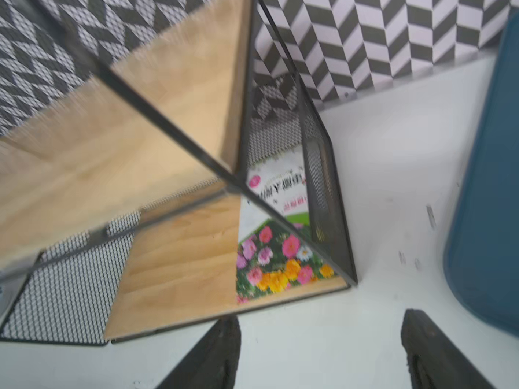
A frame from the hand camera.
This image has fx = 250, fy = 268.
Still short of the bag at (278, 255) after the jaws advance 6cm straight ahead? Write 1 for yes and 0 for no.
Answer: 1
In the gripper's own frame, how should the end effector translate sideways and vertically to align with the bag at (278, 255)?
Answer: left 1.9cm, down 7.5cm
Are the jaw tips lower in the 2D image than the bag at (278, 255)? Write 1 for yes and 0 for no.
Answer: 1
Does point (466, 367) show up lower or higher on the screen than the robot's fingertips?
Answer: lower
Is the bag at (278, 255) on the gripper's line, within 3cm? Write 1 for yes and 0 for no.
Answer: 0
